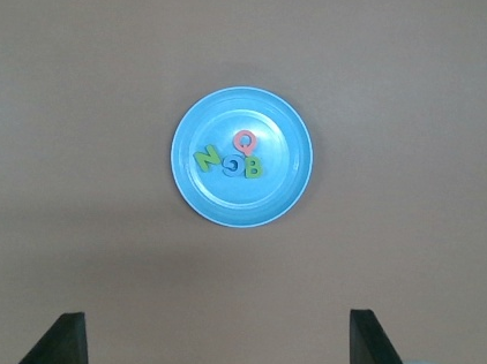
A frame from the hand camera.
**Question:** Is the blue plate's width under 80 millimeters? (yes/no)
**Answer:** no

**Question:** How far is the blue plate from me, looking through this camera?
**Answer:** 640 millimeters

